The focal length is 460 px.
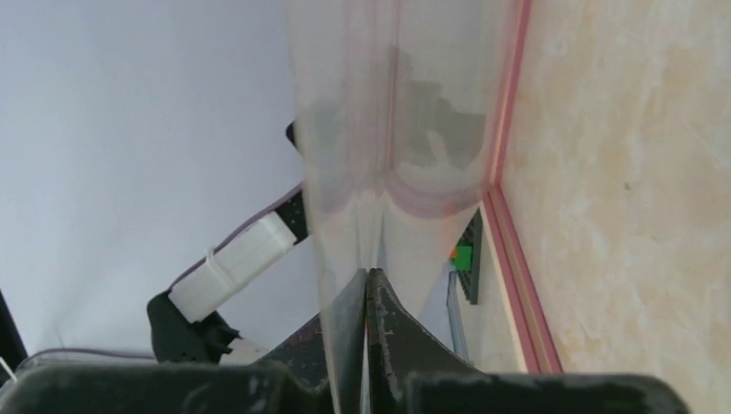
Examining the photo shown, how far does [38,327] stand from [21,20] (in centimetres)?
63.7

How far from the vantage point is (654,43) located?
0.628 ft

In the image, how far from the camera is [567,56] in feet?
0.955

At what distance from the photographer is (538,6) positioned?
0.354 metres

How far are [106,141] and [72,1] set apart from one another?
21.6 cm

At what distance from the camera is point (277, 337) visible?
96.0 centimetres

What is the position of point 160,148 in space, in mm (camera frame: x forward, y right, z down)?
(782, -349, -99)

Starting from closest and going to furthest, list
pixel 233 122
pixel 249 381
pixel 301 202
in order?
pixel 249 381 < pixel 301 202 < pixel 233 122

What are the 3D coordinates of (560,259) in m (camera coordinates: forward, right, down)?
(0.297, 0.129, 0.034)

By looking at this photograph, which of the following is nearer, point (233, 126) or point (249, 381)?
point (249, 381)

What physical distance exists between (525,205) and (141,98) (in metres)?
0.641

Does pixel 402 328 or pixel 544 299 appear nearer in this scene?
pixel 402 328

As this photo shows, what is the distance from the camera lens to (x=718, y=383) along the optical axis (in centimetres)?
14.8

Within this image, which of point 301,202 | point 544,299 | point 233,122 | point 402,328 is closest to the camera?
point 402,328

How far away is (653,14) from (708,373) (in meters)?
0.147

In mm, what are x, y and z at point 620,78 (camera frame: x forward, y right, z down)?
(221, 127, -64)

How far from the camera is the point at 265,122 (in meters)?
0.750

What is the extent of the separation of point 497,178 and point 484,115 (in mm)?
69

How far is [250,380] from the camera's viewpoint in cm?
3.3

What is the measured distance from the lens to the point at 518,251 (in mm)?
386

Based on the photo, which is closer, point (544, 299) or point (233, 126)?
point (544, 299)

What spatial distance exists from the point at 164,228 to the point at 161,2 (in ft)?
1.277

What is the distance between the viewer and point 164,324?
1.909 feet
